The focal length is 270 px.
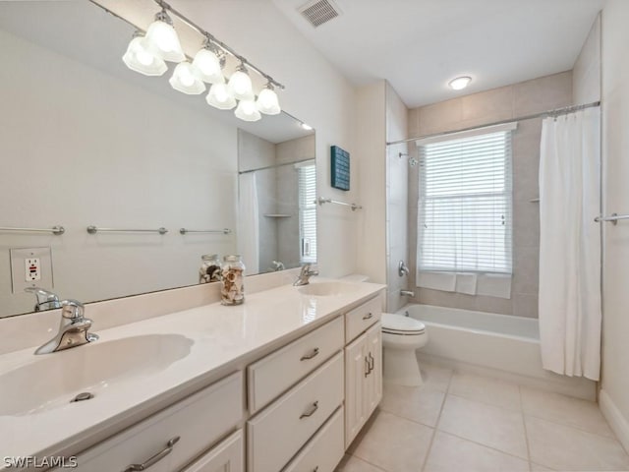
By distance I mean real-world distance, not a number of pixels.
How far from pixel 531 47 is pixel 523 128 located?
694 millimetres

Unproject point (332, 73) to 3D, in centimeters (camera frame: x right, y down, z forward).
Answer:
(15, -134, 222)

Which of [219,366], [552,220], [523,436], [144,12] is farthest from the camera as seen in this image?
[552,220]

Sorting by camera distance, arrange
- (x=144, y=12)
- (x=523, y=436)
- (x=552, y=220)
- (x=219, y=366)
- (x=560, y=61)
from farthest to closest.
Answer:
(x=560, y=61), (x=552, y=220), (x=523, y=436), (x=144, y=12), (x=219, y=366)

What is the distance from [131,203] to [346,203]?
65.2 inches

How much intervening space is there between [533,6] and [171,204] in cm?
238

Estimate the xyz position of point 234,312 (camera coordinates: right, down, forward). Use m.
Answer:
(-0.33, 0.32, 1.12)

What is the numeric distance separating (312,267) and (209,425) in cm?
133

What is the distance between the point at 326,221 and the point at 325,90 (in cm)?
103

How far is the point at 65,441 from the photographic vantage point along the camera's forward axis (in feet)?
1.40

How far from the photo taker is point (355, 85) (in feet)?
8.25

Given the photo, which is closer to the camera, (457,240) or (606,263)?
(606,263)

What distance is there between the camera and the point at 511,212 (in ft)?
8.36

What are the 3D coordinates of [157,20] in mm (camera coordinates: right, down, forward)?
(-595, -820, 1027)

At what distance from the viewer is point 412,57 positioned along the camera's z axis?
2125 mm

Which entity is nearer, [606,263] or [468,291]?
[606,263]

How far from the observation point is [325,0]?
1588mm

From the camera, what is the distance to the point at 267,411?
2.74ft

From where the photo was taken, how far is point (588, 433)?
150 cm

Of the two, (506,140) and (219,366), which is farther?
(506,140)

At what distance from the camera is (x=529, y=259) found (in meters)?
2.51

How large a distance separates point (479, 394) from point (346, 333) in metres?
1.33

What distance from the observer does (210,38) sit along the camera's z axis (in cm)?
121
